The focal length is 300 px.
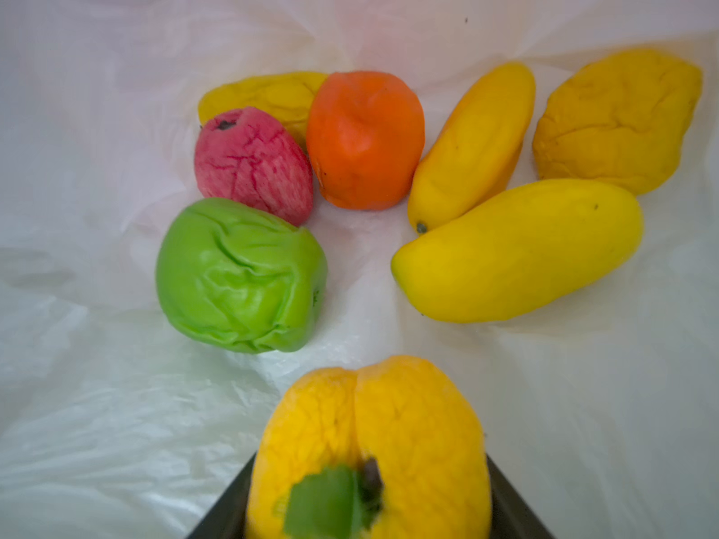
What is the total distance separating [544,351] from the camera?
148 millimetres

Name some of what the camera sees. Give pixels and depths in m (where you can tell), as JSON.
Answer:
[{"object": "round yellow fruit", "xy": [376, 444]}, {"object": "green fruit", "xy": [238, 276], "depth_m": 0.121}]

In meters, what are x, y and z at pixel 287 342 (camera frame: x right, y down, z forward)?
(-0.032, 0.032, 0.137)

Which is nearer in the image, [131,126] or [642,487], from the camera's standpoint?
[642,487]

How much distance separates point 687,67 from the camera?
0.14m

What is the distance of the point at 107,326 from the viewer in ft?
0.62

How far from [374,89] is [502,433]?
172 millimetres

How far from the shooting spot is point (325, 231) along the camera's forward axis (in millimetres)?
203

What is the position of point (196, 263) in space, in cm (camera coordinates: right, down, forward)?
(-6.4, -0.2, 12.2)

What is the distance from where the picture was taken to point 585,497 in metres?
0.12

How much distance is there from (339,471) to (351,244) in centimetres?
14.5

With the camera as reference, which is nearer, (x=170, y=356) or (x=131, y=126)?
(x=170, y=356)

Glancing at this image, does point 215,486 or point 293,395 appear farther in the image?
point 215,486

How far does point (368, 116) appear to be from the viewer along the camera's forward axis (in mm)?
160

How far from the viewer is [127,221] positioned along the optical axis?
23.3 centimetres

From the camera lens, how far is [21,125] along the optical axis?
1.042ft

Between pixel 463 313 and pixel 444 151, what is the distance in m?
0.08

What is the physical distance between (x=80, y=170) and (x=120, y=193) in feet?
0.19
